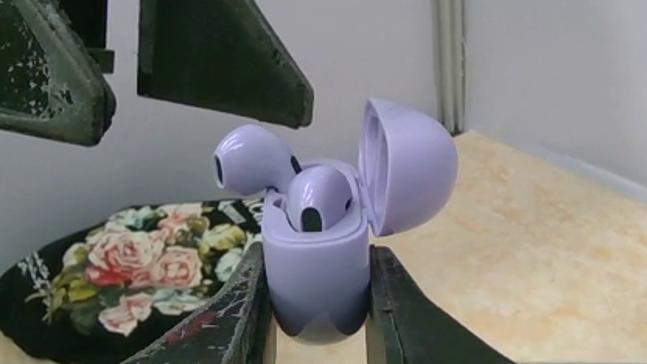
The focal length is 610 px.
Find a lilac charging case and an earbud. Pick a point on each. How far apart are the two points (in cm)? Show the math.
Lilac charging case: at (402, 184), depth ≈ 11.0 cm
Earbud: at (252, 161), depth ≈ 11.6 cm
Gap across the image ≈ 2.8 cm
Depth gap = 11.6 - 11.0 = 0.6 cm
Distance = √(gap across the image² + depth gap²) = √(2.8² + 0.6²) = 2.9 cm
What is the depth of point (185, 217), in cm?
67.6
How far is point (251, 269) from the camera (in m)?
0.13
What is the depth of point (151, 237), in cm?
66.4
